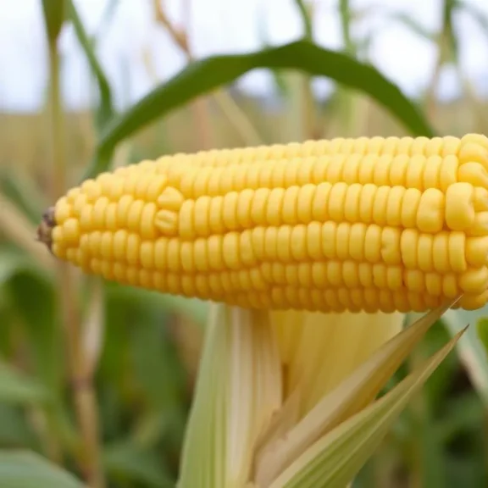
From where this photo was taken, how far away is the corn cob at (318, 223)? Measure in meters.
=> Somewhere near 0.319 meters.
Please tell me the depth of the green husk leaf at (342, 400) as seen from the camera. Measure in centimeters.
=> The green husk leaf at (342, 400) sits about 34.6 centimeters away.
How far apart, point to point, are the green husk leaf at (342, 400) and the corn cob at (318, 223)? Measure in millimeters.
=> I'd say 76 millimeters.
